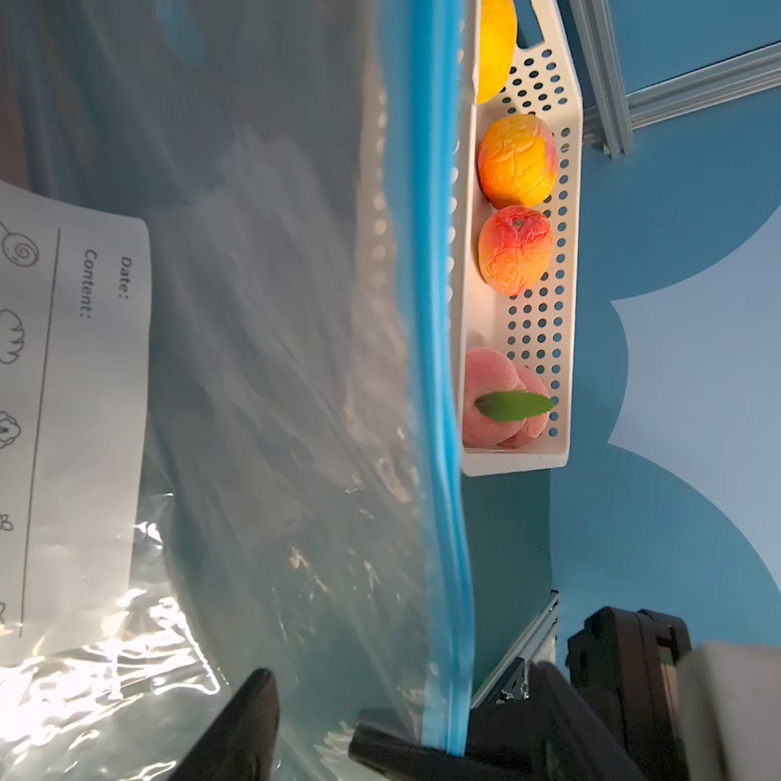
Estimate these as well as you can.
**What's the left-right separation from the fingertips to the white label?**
0.113 metres to the left

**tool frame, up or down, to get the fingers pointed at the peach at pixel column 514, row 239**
up

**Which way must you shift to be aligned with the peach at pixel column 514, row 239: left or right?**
right

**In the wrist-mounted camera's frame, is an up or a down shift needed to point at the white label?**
up

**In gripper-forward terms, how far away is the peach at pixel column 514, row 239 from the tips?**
approximately 0.339 metres

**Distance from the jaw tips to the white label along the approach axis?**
approximately 0.056 metres

